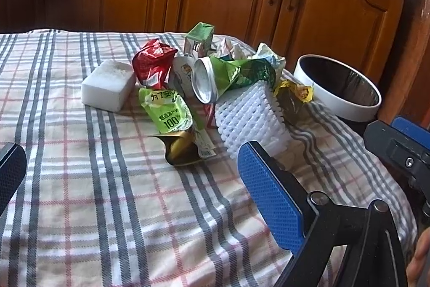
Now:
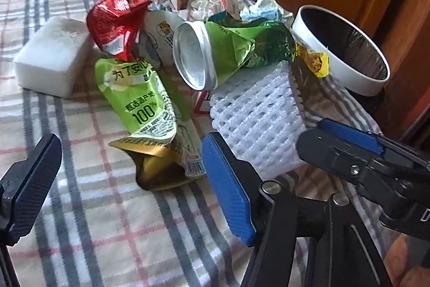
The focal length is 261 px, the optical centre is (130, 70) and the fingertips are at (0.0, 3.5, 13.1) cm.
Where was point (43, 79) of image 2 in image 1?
[102, 98]
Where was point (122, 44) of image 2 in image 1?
[157, 78]
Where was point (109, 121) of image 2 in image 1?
[146, 128]
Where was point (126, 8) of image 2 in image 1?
[161, 52]
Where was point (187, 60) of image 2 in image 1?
[201, 85]
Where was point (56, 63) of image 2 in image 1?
[112, 86]
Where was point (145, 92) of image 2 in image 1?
[172, 109]
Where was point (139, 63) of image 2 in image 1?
[169, 91]
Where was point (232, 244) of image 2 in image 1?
[232, 203]
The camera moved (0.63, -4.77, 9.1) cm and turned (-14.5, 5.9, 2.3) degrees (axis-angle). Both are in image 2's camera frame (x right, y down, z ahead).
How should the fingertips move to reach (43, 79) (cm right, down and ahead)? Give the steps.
Match in image 1: (102, 98)
Lens distortion: small
Corrected for the turn = (102, 98) rotated by (14.5, -5.9, -2.3) degrees = (74, 33)
Shift in y = 33 - 79 = -46 px
Pixels from centre = 33 - 70 = -37 px
Depth = (focal length × move down - pixels from centre × move ahead) / shift = (261 × (-4.77) - (-37) × 9.1) / (-46) = (-1244.97 - (-336.7)) / (-46) = -908.27 / (-46) = 19.7 cm
Right of the camera ≈ -6.8 cm
Down from the camera ≈ 0.8 cm
From the fingertips = (right, down, depth) - fingertips = (-6.8, 0.8, 19.7) - (0.0, 3.5, 13.1) = (-6.8, -2.7, 6.6) cm
Between the fingers? no
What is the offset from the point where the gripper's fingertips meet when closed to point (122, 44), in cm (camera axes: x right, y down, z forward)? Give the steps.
Match in image 1: (157, 78)
Lens distortion: small
Corrected for the turn = (157, 78) rotated by (14.5, -5.9, -2.3) degrees = (129, 10)
Shift in y = 10 - 44 = -34 px
Pixels from centre = 10 - 70 = -60 px
Depth = (focal length × move down - pixels from centre × move ahead) / shift = (261 × (-4.77) - (-60) × 9.1) / (-34) = (-1244.97 - (-546)) / (-34) = -698.97 / (-34) = 20.6 cm
Right of the camera = (x - centre x) × depth / focal length = (122 - 130) × 20.6 / 261 = -0.6 cm
Down from the camera = (y - centre y) × depth / focal length = (44 - 70) × 20.6 / 261 = -2.1 cm
From the fingertips = (right, down, depth) - fingertips = (-0.6, -2.1, 20.6) - (0.0, 3.5, 13.1) = (-0.6, -5.6, 7.5) cm
Between the fingers? no
